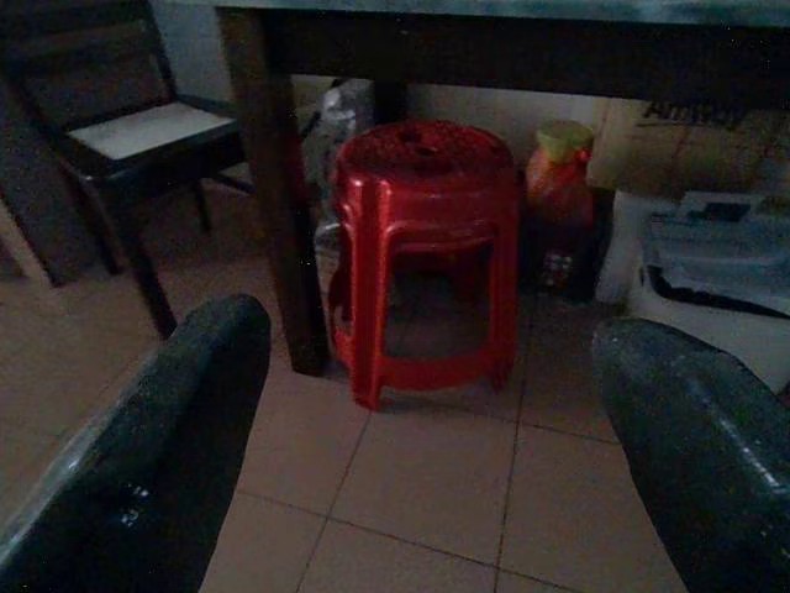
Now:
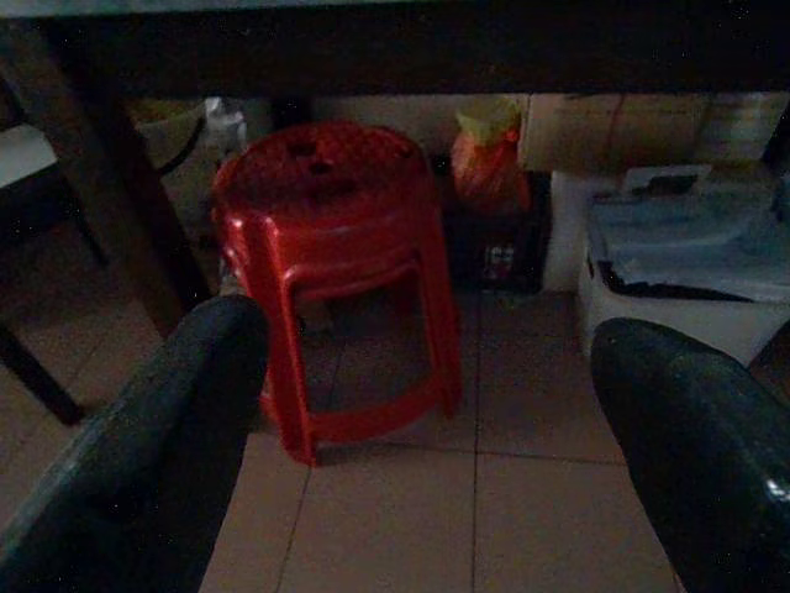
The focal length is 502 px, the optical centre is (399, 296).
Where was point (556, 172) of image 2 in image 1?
[619, 192]
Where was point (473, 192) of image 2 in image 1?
[542, 201]
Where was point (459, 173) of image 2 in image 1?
[532, 184]
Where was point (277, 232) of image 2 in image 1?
[389, 192]
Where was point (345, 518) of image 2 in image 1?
[397, 457]
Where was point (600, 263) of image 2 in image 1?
[651, 268]
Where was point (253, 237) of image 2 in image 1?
[368, 195]
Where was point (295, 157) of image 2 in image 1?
[405, 142]
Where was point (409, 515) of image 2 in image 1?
[453, 463]
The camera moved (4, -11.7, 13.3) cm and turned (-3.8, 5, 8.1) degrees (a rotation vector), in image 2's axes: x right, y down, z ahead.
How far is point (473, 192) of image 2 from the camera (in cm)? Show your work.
Match in image 1: (542, 201)
Lens distortion: small
Without the rotation = (542, 201) rotated by (3.8, -5, -8.1) degrees = (481, 152)
Disparity in y = 152 - 192 = -40 px
Pixels from centre = 152 - 296 = -144 px
Depth = (focal length · move down - pixels from centre · move ahead) / disparity = (502 · (-11.7) - (-144) · 13.3) / (-40) = (-5873.4 - (-1915.2)) / (-40) = -3958.2 / (-40) = 99.0 cm
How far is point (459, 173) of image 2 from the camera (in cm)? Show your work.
Match in image 1: (532, 184)
Lens distortion: small
Without the rotation = (532, 184) rotated by (3.8, -5, -8.1) degrees = (469, 136)
Disparity in y = 136 - 173 = -37 px
Pixels from centre = 136 - 296 = -160 px
Depth = (focal length · move down - pixels from centre · move ahead) / disparity = (502 · (-11.7) - (-160) · 13.3) / (-37) = (-5873.4 - (-2128)) / (-37) = -3745.4 / (-37) = 101.2 cm
